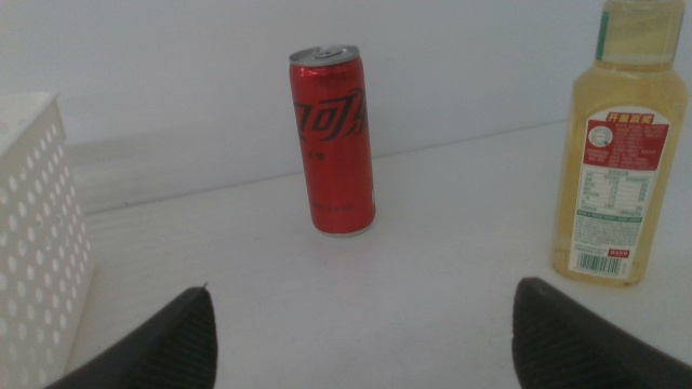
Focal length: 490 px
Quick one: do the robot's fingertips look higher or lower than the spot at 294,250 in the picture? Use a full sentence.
In the picture, the robot's fingertips appear lower than the spot at 294,250.
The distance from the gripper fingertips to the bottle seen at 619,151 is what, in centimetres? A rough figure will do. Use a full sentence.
The gap between the jaw tips and the bottle seen at 619,151 is about 23 centimetres.
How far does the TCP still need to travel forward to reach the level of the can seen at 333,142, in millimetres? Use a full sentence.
The along-axis distance from the fingertips to the can seen at 333,142 works out to 252 millimetres.
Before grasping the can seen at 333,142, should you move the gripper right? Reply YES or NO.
NO
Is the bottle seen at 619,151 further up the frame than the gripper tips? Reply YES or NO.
YES.
